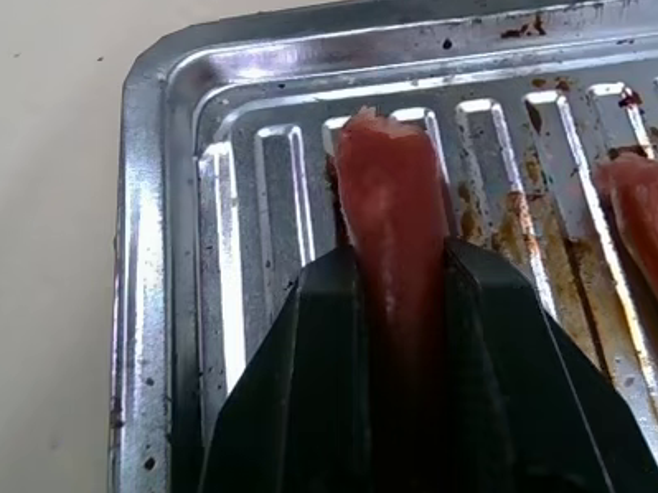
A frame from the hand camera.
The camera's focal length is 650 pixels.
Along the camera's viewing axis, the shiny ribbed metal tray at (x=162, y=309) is 10 cm out.
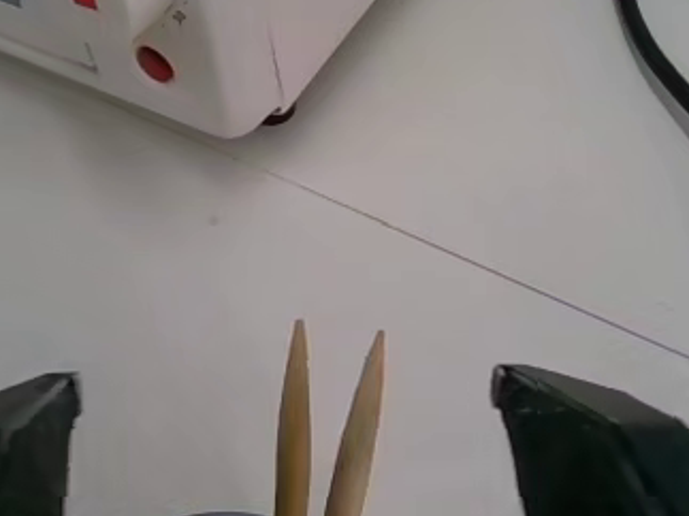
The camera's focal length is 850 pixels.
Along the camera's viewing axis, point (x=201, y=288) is 27 cm out.
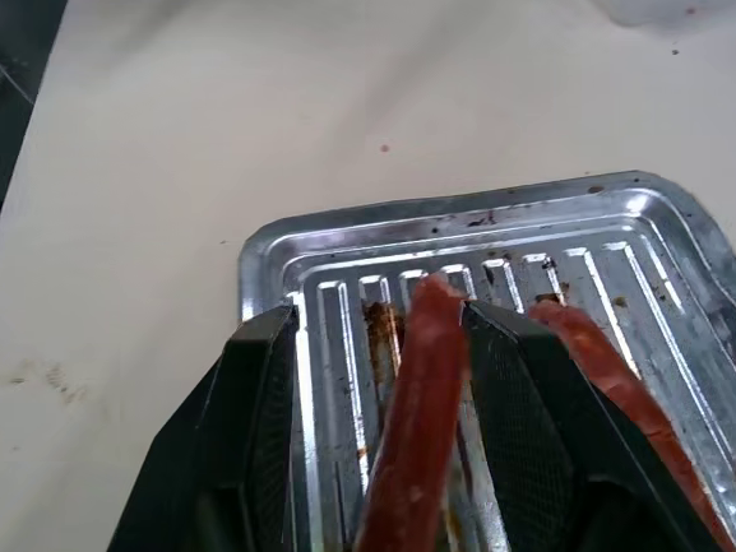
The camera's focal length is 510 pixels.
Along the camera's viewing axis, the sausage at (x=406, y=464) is 11 cm out.
